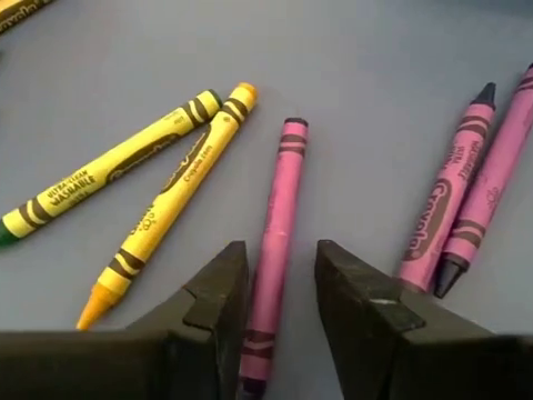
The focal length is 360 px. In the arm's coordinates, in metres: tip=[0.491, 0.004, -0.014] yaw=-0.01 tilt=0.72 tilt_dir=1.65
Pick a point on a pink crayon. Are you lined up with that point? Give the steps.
Pink crayon: at (273, 232)
Spot straight below the gripper: (282, 260)
Error right in the picture ≈ -0.003 m
Error up in the picture ≈ 0.006 m
Picture right, in the arm's axes = (cos(yaw), sin(yaw)) = (cos(-0.01), sin(-0.01)) = (1.000, -0.010)
Picture up, in the arm's axes = (-sin(yaw), cos(yaw)) = (0.010, 1.000)
Move = error right × picture right + error up × picture up = -0.003 × (1.000, -0.010) + 0.006 × (0.010, 1.000) = (-0.003, 0.006) m
Target = tip + move = (0.491, 0.004) + (-0.003, 0.006) = (0.488, 0.010) m
Length of the move = √((-0.003)² + 0.006²) = 0.007 m
Lined up (within 0.02 m)? 0.007 < 0.02, so yes
